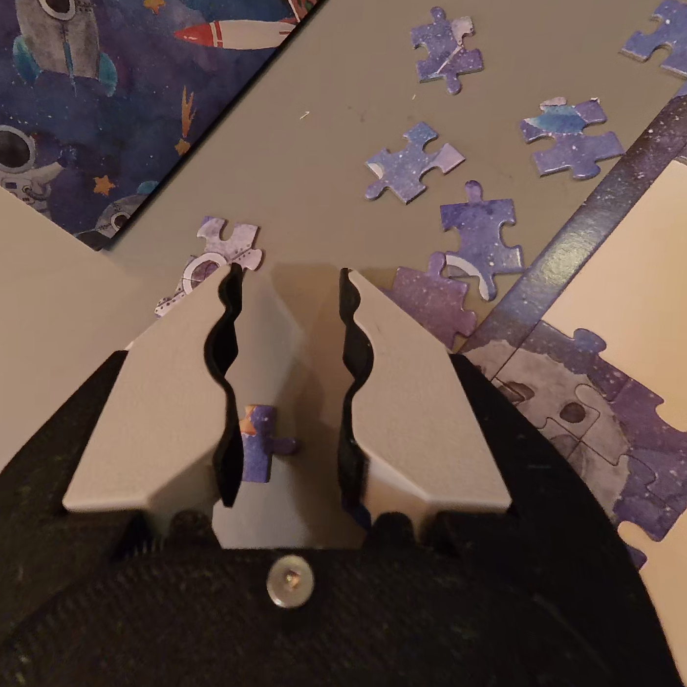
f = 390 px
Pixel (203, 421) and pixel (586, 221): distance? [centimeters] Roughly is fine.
16 centimeters

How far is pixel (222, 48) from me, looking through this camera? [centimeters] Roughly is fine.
16 centimeters

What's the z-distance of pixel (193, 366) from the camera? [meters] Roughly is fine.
0.09 meters

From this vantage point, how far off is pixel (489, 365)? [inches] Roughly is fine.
6 inches

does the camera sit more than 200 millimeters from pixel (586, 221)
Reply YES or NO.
NO

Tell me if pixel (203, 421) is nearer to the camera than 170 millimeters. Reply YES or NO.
YES

